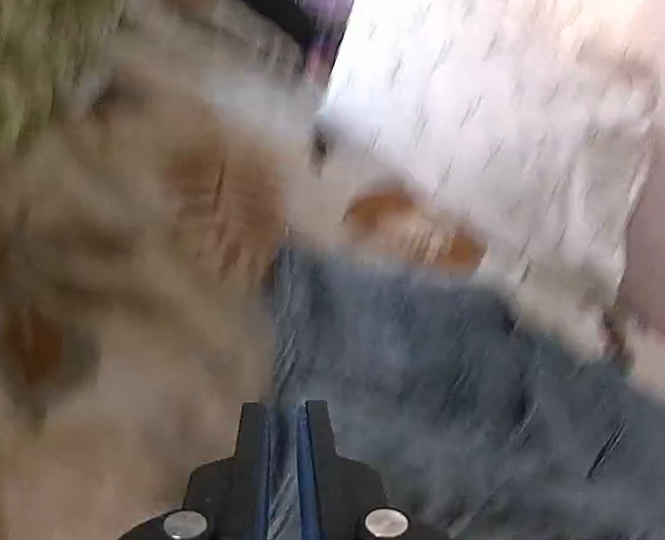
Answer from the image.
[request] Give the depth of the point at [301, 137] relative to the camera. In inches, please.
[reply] 18.4 inches or so.
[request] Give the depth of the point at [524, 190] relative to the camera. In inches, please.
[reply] 19.2 inches or so.
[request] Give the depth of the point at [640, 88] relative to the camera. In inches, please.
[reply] 21.4 inches or so.
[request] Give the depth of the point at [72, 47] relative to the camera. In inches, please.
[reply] 11.7 inches or so.
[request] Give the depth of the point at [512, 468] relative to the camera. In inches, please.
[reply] 11.2 inches or so.
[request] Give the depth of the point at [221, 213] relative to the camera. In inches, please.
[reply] 13.1 inches or so.
